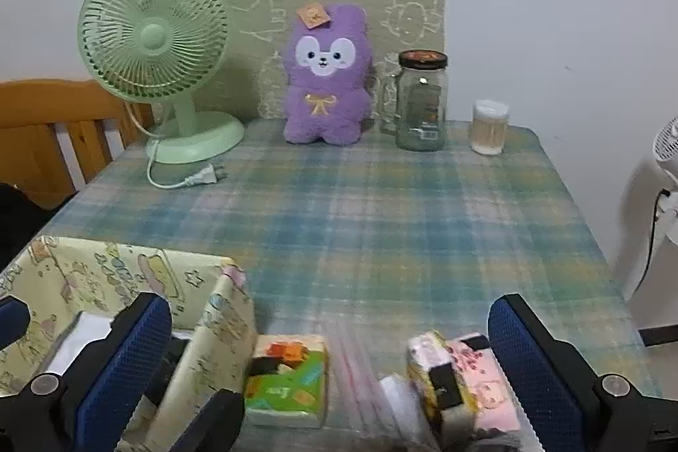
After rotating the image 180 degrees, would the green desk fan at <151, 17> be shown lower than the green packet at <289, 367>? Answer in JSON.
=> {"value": "yes"}
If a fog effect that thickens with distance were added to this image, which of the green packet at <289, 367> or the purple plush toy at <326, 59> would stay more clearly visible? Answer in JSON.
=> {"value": "the green packet"}
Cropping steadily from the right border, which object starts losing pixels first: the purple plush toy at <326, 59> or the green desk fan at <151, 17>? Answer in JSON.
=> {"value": "the purple plush toy"}
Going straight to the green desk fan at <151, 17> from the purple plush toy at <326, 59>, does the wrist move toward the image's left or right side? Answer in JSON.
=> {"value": "left"}
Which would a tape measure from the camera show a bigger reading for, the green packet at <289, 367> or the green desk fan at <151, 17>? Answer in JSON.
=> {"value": "the green desk fan"}
